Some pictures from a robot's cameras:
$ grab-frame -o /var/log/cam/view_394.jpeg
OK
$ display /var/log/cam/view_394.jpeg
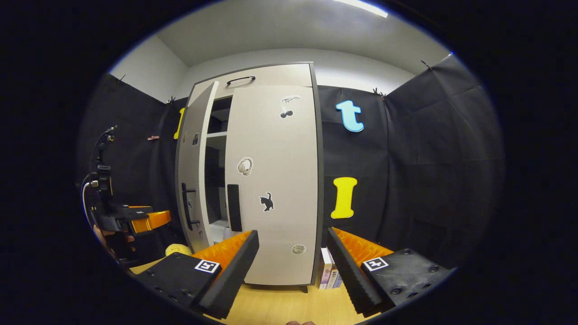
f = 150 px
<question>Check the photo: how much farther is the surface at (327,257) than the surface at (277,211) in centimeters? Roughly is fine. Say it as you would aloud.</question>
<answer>Nine centimetres.</answer>
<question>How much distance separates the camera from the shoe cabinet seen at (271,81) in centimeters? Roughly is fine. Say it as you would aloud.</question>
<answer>Forty-three centimetres.</answer>
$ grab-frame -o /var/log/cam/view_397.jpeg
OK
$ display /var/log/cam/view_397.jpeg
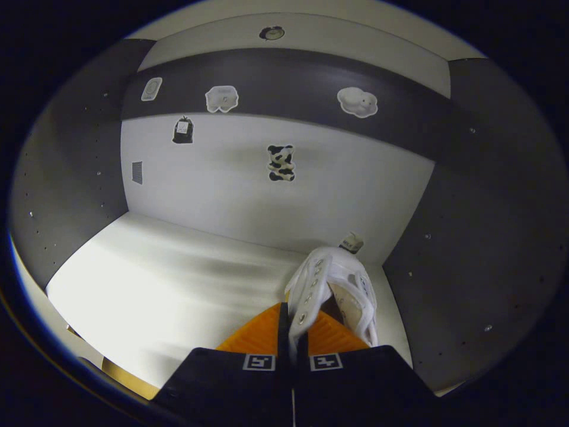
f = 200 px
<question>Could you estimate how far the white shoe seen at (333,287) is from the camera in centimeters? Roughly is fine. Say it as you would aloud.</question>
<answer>Thirteen centimetres.</answer>
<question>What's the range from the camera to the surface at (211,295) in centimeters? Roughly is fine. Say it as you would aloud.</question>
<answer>Nineteen centimetres.</answer>
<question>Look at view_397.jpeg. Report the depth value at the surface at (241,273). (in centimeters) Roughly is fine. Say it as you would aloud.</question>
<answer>Twenty-three centimetres.</answer>
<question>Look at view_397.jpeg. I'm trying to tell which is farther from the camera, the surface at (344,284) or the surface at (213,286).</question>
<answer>The surface at (213,286).</answer>
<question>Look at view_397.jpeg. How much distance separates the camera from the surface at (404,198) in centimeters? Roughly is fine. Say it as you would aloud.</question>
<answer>Twenty-two centimetres.</answer>
